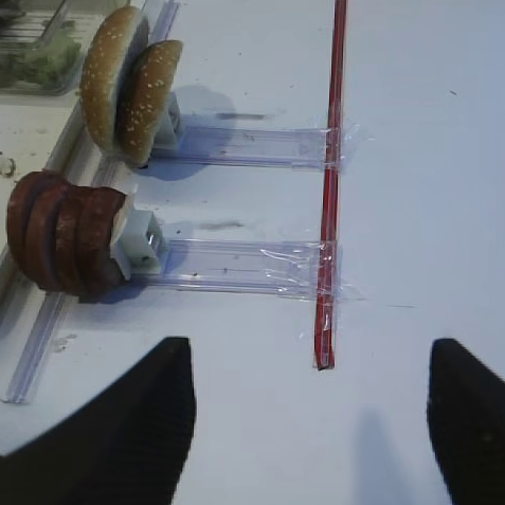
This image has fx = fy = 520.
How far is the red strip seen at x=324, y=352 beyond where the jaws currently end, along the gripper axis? That'd be 0.156 meters.
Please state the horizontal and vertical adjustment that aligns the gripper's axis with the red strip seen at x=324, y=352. Shift 0.008 meters right and 0.100 meters down.
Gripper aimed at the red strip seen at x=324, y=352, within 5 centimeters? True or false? False.
